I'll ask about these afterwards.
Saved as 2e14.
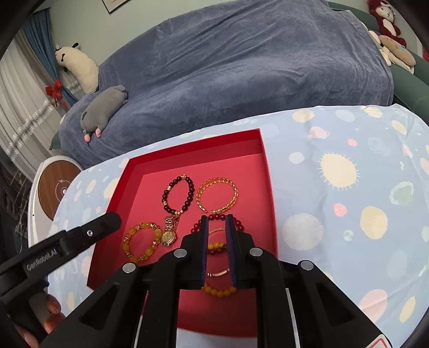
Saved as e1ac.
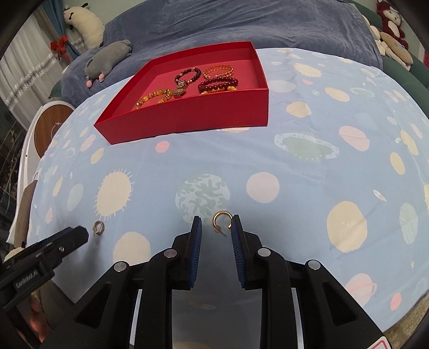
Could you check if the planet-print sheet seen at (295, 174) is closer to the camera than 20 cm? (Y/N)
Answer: Y
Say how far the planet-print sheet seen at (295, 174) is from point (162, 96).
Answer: 26.1 cm
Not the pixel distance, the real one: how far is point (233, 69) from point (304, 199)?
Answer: 28.0 cm
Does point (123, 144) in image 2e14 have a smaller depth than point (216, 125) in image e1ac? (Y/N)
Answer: N
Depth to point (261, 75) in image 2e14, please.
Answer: 60.3 cm
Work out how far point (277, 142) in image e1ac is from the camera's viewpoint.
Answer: 16.4 cm
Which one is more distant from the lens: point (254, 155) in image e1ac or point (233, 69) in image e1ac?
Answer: Point (233, 69) in image e1ac
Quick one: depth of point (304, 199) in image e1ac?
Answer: 12.9 cm
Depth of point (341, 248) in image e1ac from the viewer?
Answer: 10.0 cm
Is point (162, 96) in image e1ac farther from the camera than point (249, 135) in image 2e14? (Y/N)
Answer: Y
